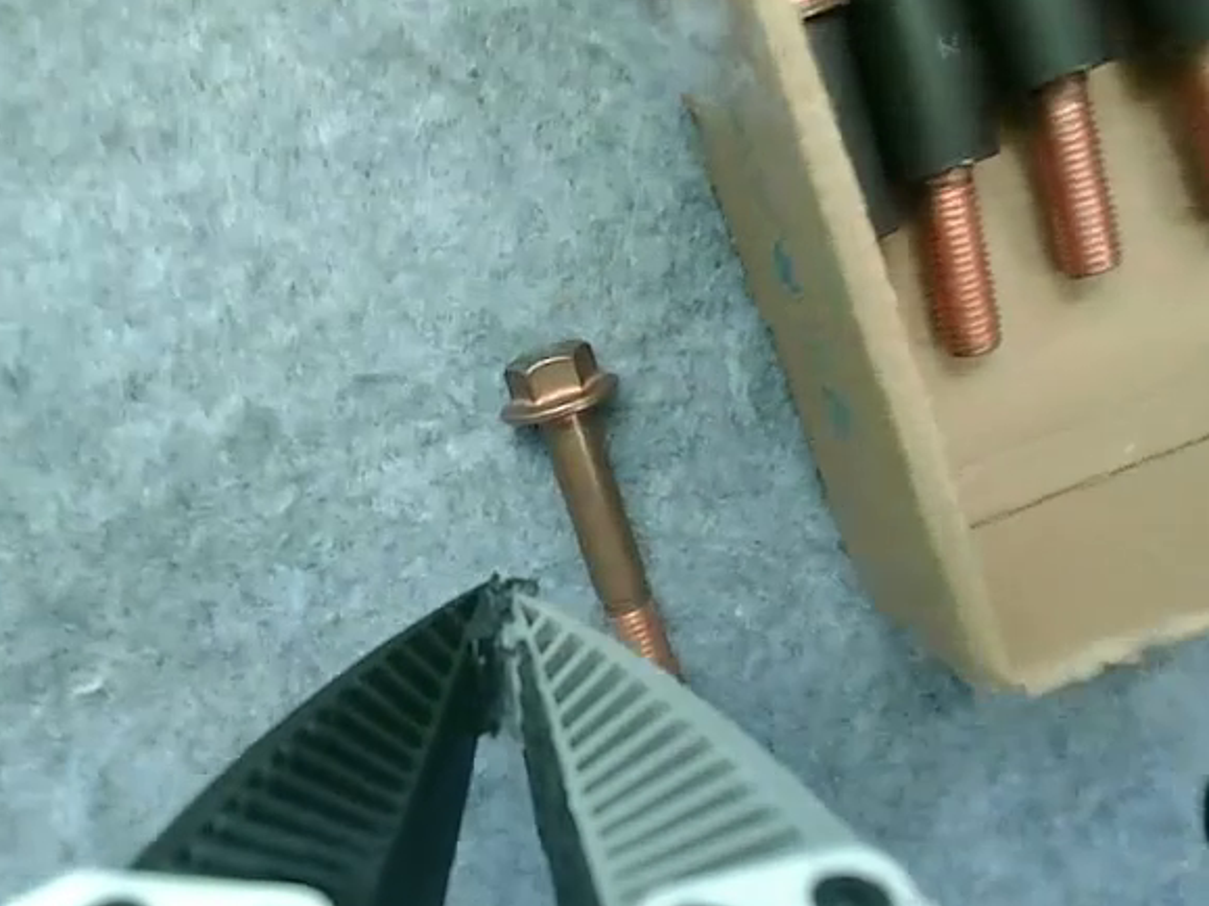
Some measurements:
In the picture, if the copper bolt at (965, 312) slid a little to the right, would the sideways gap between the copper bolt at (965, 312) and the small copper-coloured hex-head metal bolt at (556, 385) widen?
yes
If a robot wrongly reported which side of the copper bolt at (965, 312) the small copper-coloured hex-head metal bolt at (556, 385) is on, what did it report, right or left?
right
